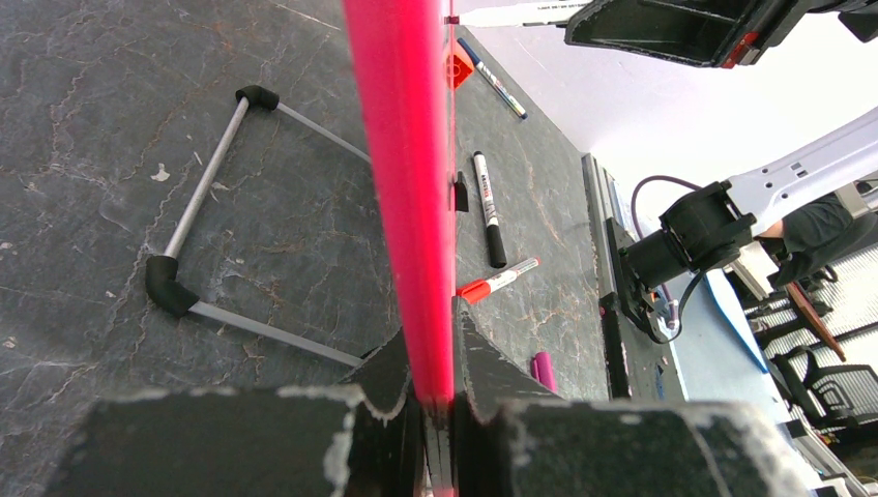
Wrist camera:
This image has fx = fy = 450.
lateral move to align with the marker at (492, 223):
right: 4.3 cm
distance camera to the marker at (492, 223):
38.8 cm
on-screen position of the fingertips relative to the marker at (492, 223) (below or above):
below
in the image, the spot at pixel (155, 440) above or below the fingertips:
below
